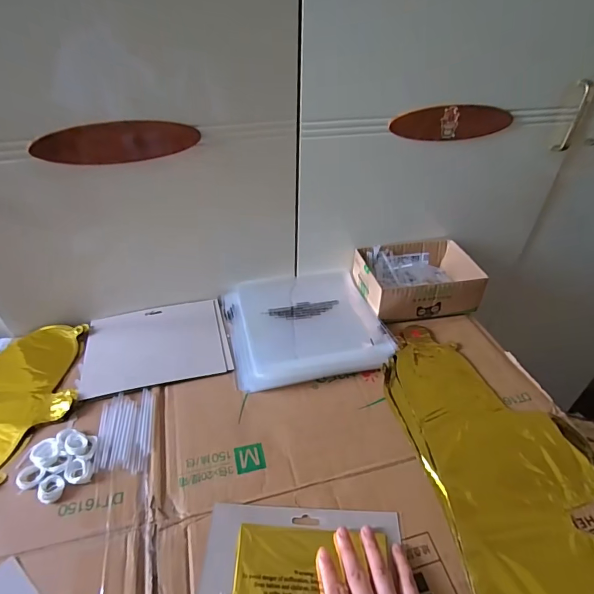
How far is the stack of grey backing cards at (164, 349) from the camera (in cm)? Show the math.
Opposite edges: (80, 367), (227, 339)
Physical size ≈ 22.4 cm
Size in pixels = sqrt((227 - 80)^2 + (367 - 339)^2) = 150 px
Focal length ≈ 400 px
Depth = focal length * physical size / size in pixels = 400 * 22.4 / 150 = 59.7 cm
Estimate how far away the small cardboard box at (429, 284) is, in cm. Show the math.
Opposite edges: (357, 290), (485, 273)
Physical size ≈ 21.7 cm
Size in pixels = sqrt((485 - 357)^2 + (290 - 273)^2) = 129 px
Depth = focal length * physical size / size in pixels = 400 * 21.7 / 129 = 67.3 cm
